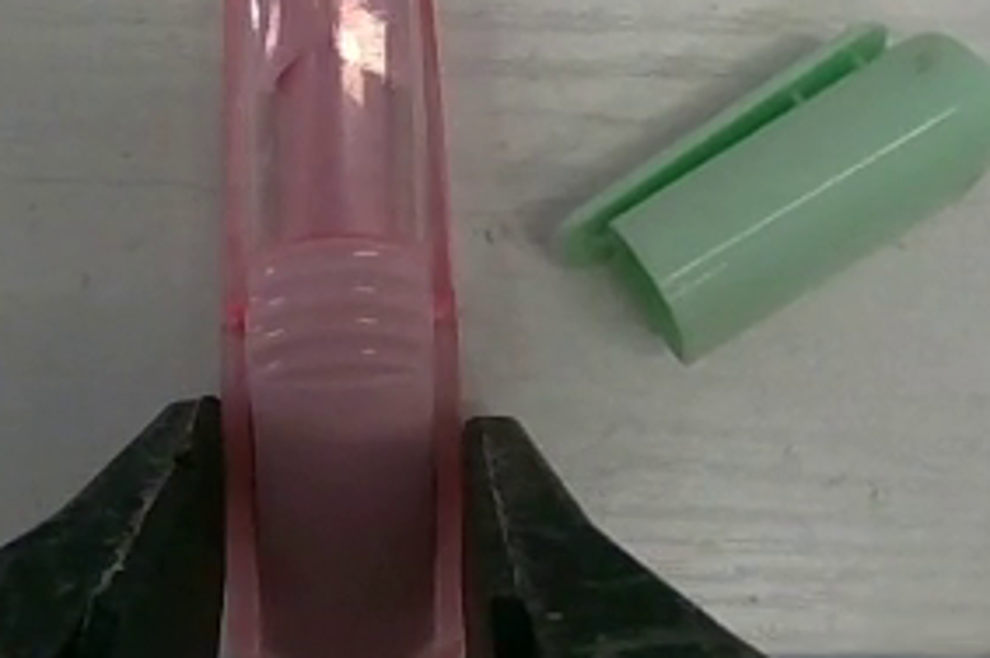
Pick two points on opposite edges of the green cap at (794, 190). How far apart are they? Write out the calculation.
True size ~ 1.9 cm
Endpoints: (738, 103), (843, 265)
Size in pixels = sqrt((843 - 738)**2 + (265 - 103)**2) = 193 px
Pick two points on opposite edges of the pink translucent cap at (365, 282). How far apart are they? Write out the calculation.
True size ~ 2.4 cm
Endpoints: (227, 285), (450, 281)
Size in pixels = sqrt((450 - 227)**2 + (285 - 281)**2) = 223 px
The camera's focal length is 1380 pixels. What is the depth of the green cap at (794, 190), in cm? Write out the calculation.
Distance from the camera = focal length * true size / size in pixels = 1380 * 1.9 / 193 = 13.6 cm
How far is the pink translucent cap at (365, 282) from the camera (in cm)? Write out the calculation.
Distance from the camera = focal length * true size / size in pixels = 1380 * 2.4 / 223 = 14.9 cm
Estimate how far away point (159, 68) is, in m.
0.15
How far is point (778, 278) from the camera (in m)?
0.14
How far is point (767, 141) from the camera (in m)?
0.13
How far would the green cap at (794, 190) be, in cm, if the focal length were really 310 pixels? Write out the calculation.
Distance from the camera = focal length * true size / size in pixels = 310 * 1.9 / 193 = 3.1 cm
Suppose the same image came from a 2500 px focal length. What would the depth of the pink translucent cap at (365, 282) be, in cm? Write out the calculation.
Distance from the camera = focal length * true size / size in pixels = 2500 * 2.4 / 223 = 26.9 cm
